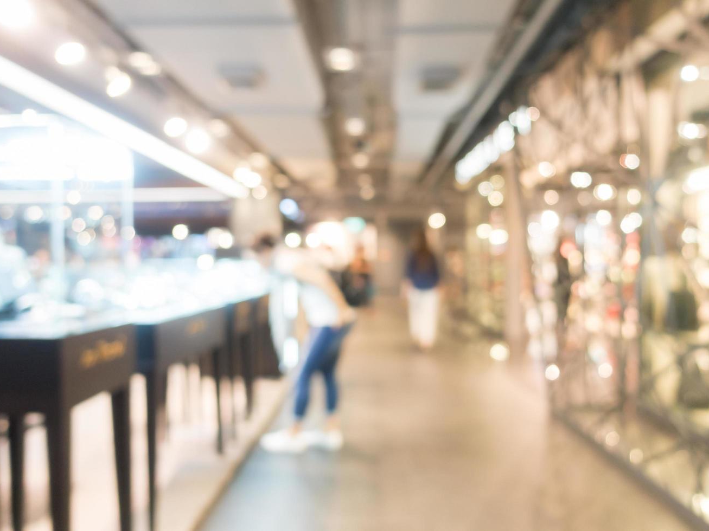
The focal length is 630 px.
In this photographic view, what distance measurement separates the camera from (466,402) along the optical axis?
18.6ft

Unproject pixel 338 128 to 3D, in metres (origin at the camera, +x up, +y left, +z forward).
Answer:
(2.11, 0.24, 9.65)

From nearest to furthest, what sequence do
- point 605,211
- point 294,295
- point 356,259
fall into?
1. point 605,211
2. point 294,295
3. point 356,259

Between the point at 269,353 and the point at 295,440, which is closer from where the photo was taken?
the point at 295,440

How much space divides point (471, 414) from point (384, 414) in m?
0.73

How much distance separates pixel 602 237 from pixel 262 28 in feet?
10.2

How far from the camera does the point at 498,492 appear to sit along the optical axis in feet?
11.4

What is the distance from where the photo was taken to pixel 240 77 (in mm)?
5296

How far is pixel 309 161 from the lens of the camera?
10938 mm

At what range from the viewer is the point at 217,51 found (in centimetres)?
483

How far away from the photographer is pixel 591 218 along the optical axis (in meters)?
4.88

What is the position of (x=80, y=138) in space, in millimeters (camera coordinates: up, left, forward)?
(564, 1222, 2824)

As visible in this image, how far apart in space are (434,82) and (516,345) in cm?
446

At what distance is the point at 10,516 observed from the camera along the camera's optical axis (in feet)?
9.28

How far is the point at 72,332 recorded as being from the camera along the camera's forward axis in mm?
2198

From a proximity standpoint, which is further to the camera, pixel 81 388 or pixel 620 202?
pixel 620 202

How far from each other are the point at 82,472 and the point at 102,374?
1.75 meters

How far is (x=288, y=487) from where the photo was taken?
142 inches

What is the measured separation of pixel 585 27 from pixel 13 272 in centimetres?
384

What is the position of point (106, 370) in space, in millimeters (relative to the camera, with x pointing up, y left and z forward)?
(-403, 954, 2434)

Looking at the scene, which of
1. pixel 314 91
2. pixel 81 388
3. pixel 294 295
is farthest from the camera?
pixel 294 295

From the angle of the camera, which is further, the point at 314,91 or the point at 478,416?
the point at 314,91

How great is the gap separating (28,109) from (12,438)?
1402 millimetres
